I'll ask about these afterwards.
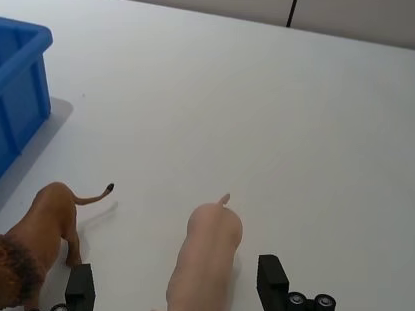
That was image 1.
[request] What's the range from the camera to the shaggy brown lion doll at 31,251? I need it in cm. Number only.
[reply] 16.7
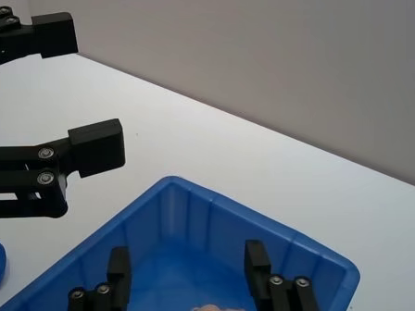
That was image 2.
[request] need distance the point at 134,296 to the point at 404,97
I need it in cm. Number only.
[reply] 37.4
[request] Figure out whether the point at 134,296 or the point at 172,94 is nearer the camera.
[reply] point at 134,296
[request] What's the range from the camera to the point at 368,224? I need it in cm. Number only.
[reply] 41.1
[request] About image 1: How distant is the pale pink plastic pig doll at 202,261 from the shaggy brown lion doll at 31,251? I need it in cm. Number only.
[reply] 7.9
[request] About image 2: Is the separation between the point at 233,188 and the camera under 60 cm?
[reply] yes
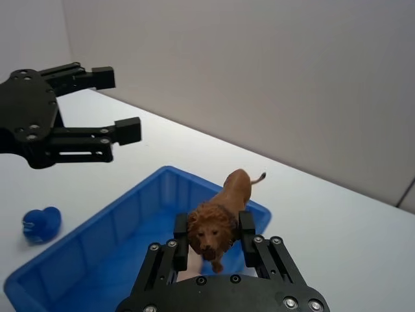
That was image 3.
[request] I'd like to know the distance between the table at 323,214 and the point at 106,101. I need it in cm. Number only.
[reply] 65.0
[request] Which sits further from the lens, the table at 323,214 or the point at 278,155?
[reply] point at 278,155
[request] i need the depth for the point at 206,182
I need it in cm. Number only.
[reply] 37.5
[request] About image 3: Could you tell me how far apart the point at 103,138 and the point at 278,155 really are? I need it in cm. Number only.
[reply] 46.4
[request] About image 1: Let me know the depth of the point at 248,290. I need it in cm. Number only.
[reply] 23.4
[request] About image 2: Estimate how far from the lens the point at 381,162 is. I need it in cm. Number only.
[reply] 49.6
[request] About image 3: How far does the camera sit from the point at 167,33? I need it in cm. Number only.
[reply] 60.0
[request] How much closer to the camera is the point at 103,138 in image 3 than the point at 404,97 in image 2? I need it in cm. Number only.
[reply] 26.7
